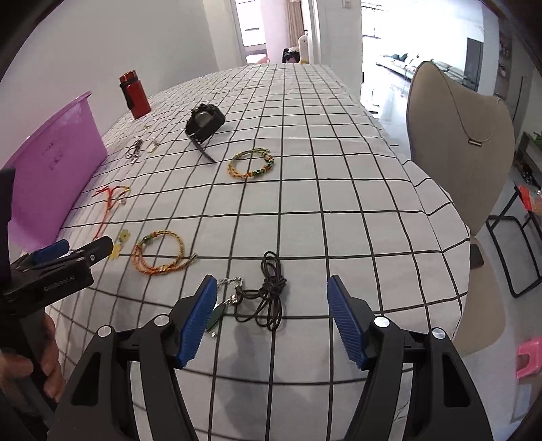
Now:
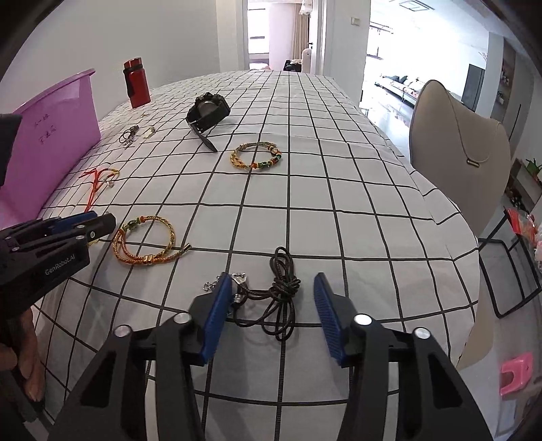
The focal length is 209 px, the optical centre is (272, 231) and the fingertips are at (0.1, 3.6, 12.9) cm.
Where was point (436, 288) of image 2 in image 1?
[421, 281]
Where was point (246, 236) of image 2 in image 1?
[243, 243]
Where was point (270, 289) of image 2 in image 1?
[260, 289]
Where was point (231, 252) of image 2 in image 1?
[230, 259]
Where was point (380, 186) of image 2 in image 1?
[369, 182]
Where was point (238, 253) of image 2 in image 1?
[237, 259]
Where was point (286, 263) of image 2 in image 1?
[275, 265]
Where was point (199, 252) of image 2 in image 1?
[204, 260]
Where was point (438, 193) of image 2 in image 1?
[430, 183]
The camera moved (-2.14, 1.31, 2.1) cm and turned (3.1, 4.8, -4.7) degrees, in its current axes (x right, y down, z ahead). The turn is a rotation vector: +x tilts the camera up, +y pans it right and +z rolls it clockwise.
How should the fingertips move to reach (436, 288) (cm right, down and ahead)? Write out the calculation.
Same point in image 1: (421, 281)
Lens distortion: too large to triangulate
Depth ≈ 11.8 cm
Right of the camera ≈ 12.6 cm
Down from the camera ≈ 4.4 cm
Offset = (right, down, depth) - fingertips = (12.6, 4.4, 11.8) - (0.1, 3.6, 12.9) = (12.5, 0.8, -1.1) cm
If I closed now, would that point be between the fingertips? no
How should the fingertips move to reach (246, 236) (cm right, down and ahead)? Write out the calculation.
Same point in image 1: (243, 243)
Lens distortion: small
Without the rotation = (243, 243) rotated by (-3.1, -4.8, 4.7) degrees = (223, 251)
Disparity in x = 223 - 246 = -23 px
Pixels from centre = 223 - 272 = -49 px
Depth = (focal length × move right - pixels from centre × move ahead) / disparity = (209 × (-2.14) - (-49) × 2.1) / (-23) = (-447.26 - (-102.9)) / (-23) = -344.36 / (-23) = 15.0 cm
Right of the camera = (x - centre x) × depth / focal length = (246 - 272) × 15.0 / 209 = -1.9 cm
Down from the camera = (y - centre y) × depth / focal length = (236 - 231) × 15.0 / 209 = 0.4 cm
Offset = (right, down, depth) - fingertips = (-1.9, 0.4, 15.0) - (0.1, 3.6, 12.9) = (-2.0, -3.2, 2.1) cm
If I closed now, would that point be between the fingertips? no
